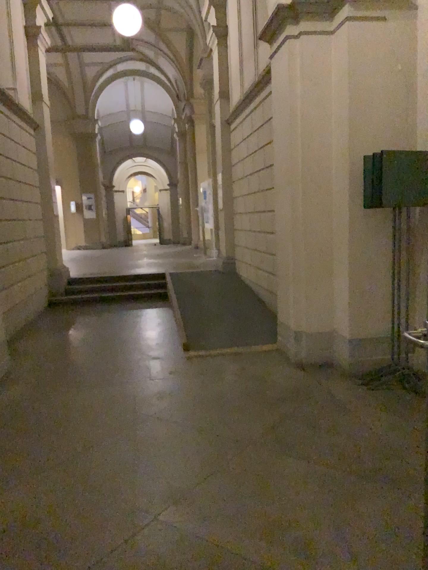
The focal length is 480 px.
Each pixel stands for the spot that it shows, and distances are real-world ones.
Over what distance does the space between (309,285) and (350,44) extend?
6.55 feet

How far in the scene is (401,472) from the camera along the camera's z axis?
8.27 feet

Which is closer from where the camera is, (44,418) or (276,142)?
(44,418)

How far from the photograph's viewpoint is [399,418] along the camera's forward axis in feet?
10.4

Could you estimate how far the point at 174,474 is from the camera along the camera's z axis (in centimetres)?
259

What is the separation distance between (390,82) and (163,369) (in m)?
3.09

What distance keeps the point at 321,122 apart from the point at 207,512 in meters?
3.19

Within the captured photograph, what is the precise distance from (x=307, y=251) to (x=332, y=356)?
3.14ft

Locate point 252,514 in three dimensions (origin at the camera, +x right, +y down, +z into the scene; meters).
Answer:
(0.18, 1.10, 2.23)

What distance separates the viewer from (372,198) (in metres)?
3.67

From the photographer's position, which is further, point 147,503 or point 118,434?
point 118,434

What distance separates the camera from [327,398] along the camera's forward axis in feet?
11.7

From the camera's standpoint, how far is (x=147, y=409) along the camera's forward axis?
11.4ft

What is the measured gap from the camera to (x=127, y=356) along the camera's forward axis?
15.7 ft

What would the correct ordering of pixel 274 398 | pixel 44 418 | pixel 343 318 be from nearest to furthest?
pixel 44 418 < pixel 274 398 < pixel 343 318

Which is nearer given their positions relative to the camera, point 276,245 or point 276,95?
point 276,95

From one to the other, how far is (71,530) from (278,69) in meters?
3.75

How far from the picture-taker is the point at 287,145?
163 inches

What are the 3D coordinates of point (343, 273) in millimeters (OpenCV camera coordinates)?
(1085, -41, 3965)

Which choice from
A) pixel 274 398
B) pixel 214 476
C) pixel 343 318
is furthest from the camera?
pixel 343 318

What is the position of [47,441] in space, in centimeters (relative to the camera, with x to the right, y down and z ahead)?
(-106, 103, 303)

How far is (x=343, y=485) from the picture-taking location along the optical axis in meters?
2.42

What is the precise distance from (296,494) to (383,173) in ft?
7.63
